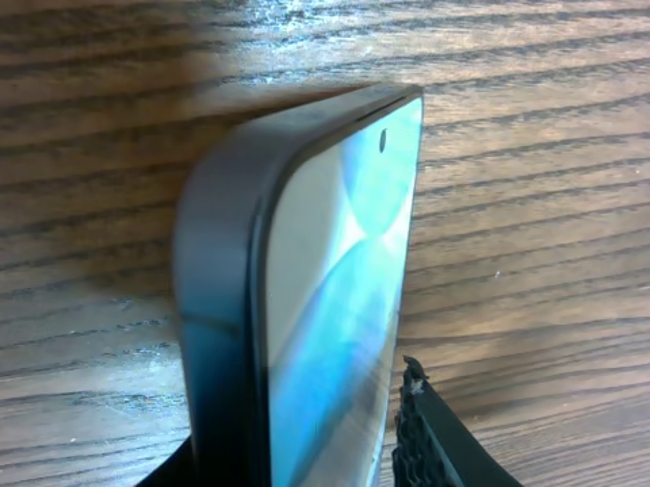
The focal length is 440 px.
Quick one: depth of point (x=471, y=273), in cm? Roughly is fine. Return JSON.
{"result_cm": 12}

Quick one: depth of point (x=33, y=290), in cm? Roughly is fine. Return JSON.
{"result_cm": 9}

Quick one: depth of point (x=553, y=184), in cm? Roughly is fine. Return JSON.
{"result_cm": 12}

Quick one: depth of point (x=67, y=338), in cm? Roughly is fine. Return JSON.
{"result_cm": 9}

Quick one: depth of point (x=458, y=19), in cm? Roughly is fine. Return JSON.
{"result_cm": 9}

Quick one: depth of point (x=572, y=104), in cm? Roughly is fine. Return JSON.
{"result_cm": 11}

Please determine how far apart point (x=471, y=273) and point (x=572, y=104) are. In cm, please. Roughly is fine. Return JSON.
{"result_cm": 5}

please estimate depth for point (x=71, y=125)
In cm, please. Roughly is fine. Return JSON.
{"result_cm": 8}

